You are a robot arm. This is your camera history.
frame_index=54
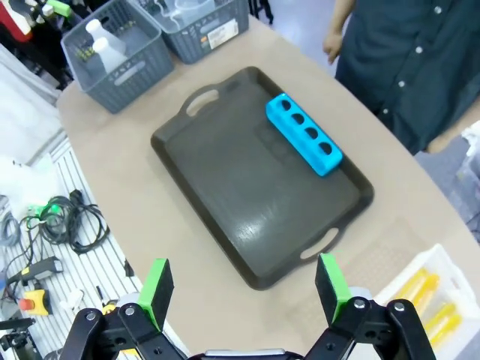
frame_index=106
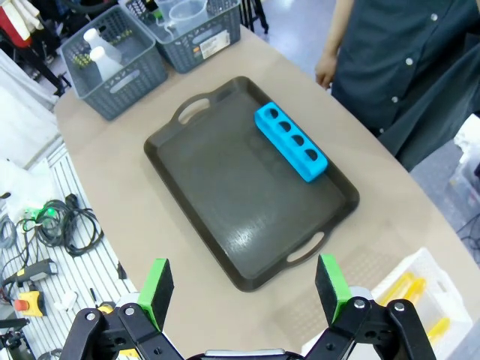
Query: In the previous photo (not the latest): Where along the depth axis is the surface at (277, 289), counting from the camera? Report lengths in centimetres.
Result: 46.6
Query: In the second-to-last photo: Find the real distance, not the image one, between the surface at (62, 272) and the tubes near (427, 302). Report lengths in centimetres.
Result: 92.9
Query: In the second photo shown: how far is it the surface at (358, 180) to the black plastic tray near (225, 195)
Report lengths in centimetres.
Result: 27.2
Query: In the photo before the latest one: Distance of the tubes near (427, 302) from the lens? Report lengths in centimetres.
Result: 38.5
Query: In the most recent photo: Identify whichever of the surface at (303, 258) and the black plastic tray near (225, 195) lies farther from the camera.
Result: black plastic tray near (225, 195)
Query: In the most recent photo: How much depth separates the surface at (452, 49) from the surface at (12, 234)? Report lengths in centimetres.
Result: 36.1
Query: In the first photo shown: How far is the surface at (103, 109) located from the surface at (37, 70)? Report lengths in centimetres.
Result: 233.8
